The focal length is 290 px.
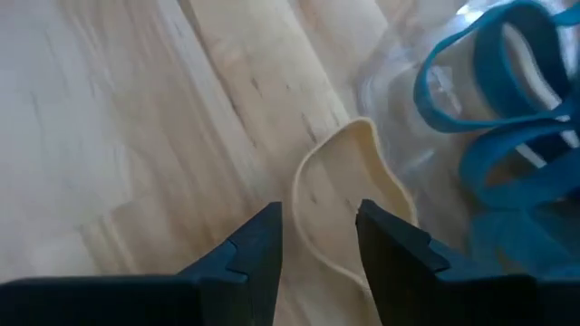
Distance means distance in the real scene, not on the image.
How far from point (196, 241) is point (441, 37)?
0.153 meters

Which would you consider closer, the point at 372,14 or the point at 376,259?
the point at 376,259

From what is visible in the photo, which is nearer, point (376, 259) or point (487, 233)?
point (376, 259)

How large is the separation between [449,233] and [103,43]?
0.168m

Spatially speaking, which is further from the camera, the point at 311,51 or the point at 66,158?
the point at 311,51

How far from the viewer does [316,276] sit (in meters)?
0.120

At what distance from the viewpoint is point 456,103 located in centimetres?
14.2

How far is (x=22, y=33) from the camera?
0.365 ft

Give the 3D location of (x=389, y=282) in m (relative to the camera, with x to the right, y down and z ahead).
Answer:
(0.025, 0.031, 0.077)

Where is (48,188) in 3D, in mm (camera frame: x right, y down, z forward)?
(-90, 9, 105)

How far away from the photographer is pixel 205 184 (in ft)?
0.384

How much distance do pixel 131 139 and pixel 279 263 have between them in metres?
0.075

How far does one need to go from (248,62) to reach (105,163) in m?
0.070

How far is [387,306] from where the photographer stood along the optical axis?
7.8 centimetres

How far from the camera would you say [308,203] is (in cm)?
12.4

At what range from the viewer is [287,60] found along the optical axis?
0.133 m

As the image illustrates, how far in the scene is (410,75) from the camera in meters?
0.143

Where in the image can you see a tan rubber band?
(349, 204)
